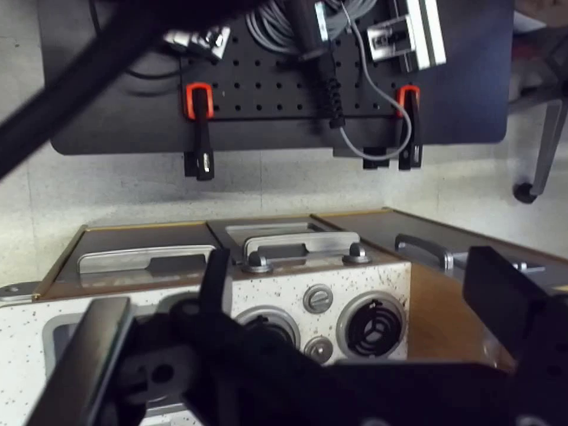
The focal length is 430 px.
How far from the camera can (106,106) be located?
47.1 cm

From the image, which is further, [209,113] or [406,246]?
[406,246]

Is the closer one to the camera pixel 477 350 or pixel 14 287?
pixel 477 350

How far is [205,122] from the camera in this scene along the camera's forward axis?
48.8 centimetres

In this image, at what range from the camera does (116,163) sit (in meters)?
1.155

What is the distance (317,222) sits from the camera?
113.0 cm

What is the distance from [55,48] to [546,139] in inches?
57.07

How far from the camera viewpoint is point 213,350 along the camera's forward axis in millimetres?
96

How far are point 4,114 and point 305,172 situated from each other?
2.578 ft

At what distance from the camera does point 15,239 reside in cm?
111.6

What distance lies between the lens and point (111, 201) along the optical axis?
116.5 centimetres

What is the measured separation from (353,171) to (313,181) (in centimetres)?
13.1

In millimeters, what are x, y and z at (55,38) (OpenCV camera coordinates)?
(-236, -181, 448)

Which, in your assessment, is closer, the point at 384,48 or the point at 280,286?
the point at 384,48

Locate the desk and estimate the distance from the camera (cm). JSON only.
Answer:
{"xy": [128, 129], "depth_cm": 48.2}

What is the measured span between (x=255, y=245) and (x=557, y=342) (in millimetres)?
687

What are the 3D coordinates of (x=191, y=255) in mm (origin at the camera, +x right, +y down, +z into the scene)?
(-177, 82, 826)

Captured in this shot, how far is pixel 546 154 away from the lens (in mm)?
1417
